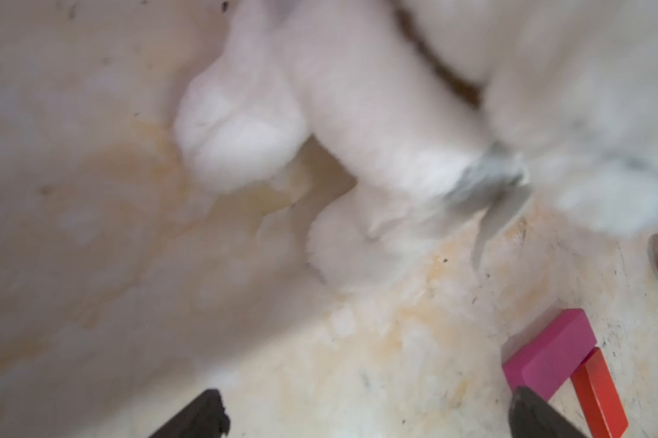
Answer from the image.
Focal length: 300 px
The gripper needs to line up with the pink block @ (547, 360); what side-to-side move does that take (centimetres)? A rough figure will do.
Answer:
right: 13
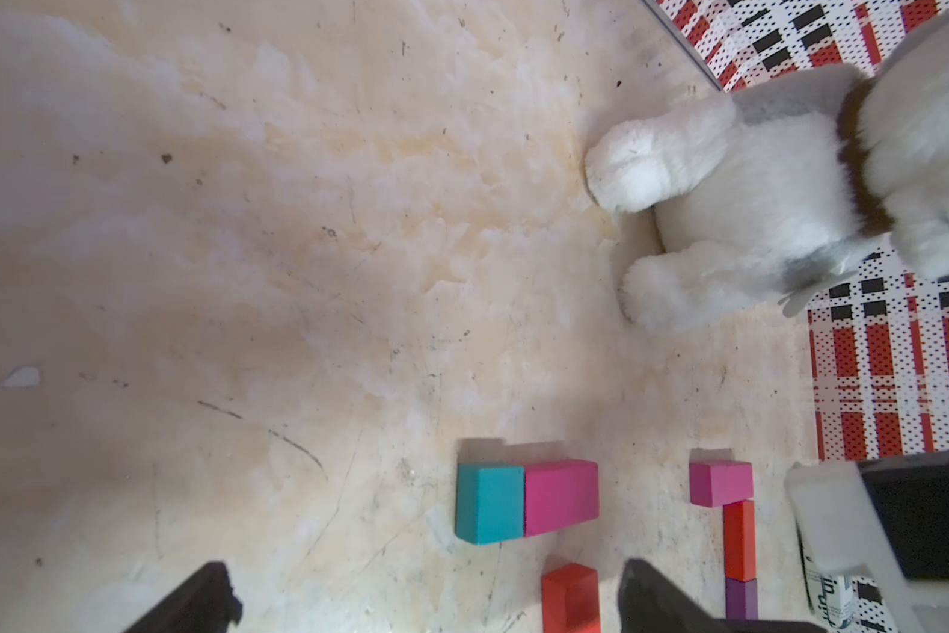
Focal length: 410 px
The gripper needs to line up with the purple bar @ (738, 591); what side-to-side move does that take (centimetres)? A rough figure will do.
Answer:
right: 26
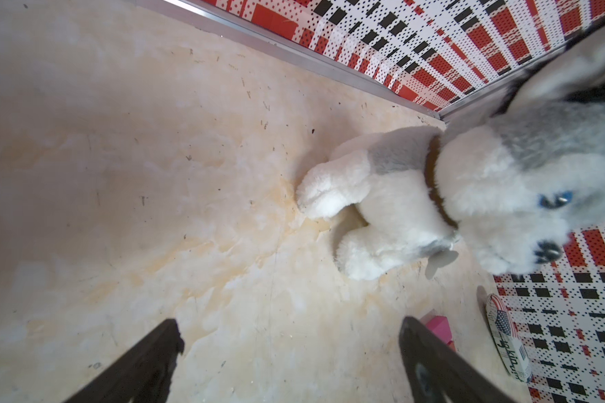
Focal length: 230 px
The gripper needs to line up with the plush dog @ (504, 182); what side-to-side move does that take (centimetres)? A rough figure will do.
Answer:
right: 13
